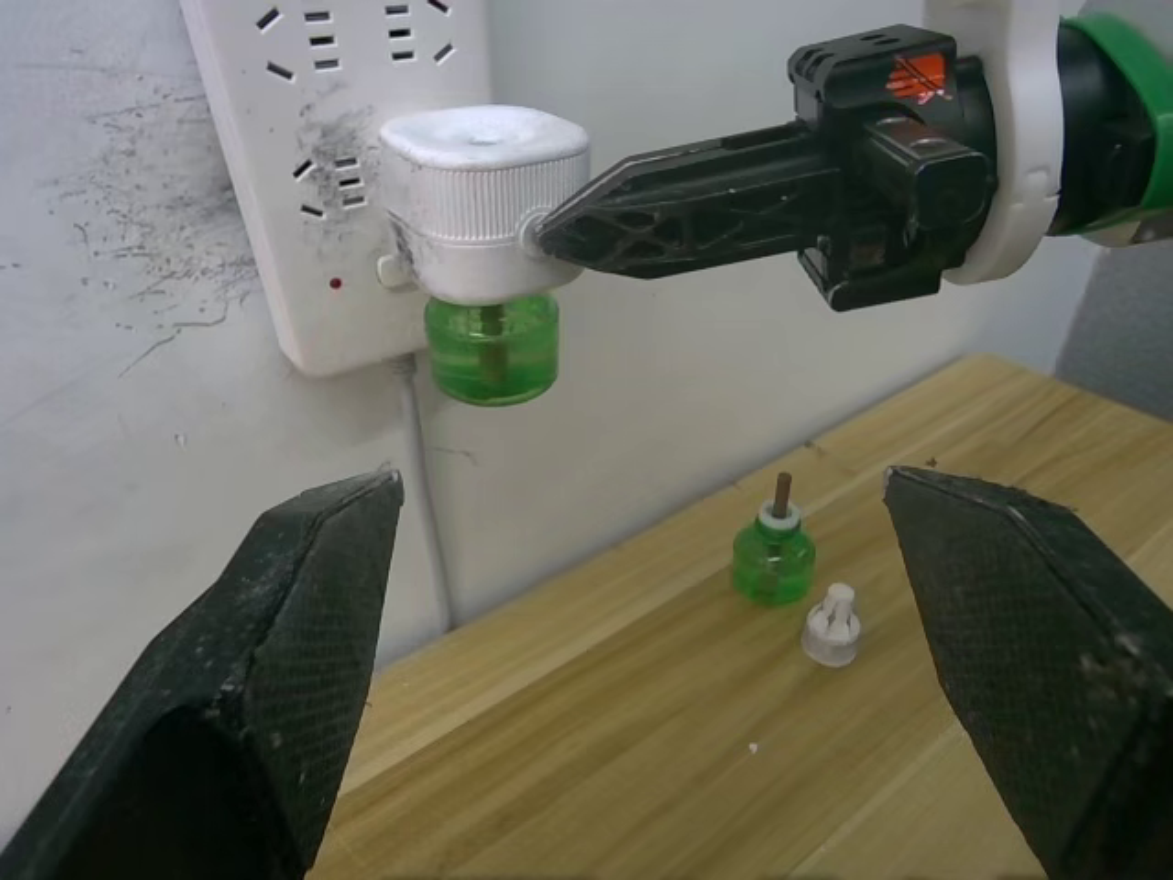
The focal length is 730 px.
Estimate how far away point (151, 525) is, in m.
0.273
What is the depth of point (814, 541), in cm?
43.7
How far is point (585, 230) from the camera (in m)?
0.178
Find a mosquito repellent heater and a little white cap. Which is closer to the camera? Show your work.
Mosquito repellent heater: pixel (479, 193), depth ≈ 18.4 cm
Little white cap: pixel (831, 626), depth ≈ 36.5 cm
Depths: 18.4 < 36.5
Answer: mosquito repellent heater
